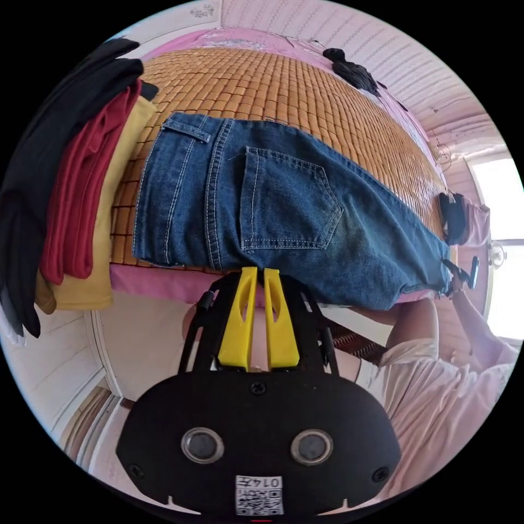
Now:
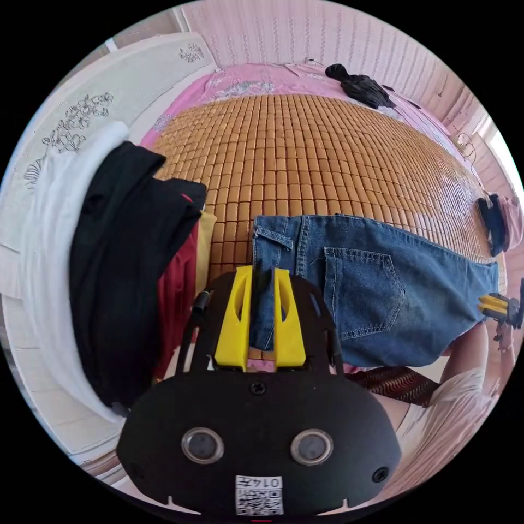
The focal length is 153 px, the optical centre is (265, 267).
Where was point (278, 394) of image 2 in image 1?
on the gripper
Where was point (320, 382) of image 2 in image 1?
on the gripper
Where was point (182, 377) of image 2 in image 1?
on the gripper
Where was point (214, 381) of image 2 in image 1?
on the gripper
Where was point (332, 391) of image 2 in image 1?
on the gripper
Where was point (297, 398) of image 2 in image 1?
on the gripper
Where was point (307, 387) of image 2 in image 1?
on the gripper
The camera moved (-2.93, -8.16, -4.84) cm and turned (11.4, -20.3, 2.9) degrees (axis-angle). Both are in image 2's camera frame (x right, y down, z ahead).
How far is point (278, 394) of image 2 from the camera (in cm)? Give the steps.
In image 1: it moves with the camera, so can't triangulate
Estimated depth ≈ 4.3 cm
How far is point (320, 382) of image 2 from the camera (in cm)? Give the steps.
In image 1: it moves with the camera, so can't triangulate
Estimated depth ≈ 4.6 cm
